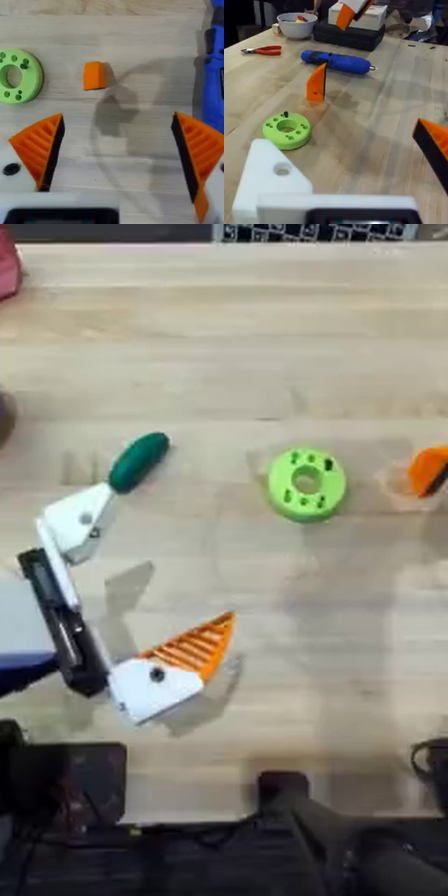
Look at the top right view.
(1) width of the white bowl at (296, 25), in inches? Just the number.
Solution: 5
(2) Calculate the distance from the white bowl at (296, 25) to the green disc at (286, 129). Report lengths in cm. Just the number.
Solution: 50
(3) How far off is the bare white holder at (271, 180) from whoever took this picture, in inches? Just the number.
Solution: 5
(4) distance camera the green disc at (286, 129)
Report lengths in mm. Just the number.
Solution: 434
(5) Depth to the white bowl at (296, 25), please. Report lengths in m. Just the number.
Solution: 0.80
